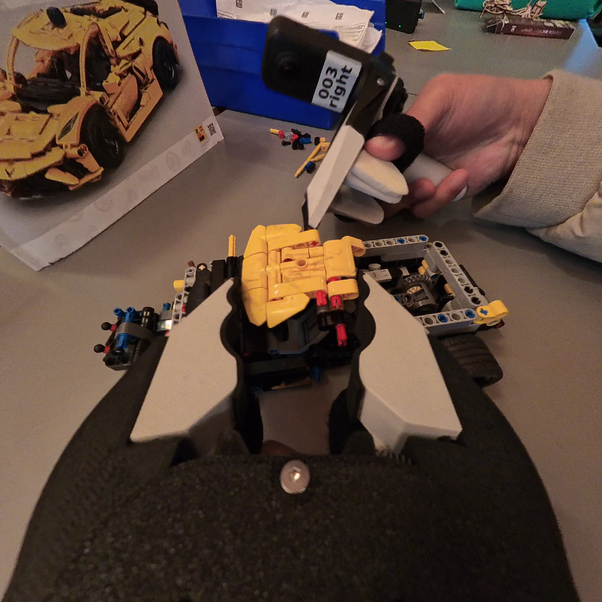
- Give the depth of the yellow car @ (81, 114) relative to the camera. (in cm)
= 20.8
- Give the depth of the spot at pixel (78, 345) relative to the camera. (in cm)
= 18.2
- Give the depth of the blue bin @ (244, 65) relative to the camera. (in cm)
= 34.0
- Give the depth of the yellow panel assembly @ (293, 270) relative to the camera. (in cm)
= 13.5
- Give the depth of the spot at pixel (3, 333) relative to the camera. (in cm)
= 18.6
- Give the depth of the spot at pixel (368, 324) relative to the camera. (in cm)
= 10.0
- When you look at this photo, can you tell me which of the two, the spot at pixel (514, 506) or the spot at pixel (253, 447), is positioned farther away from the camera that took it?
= spot at pixel (253, 447)
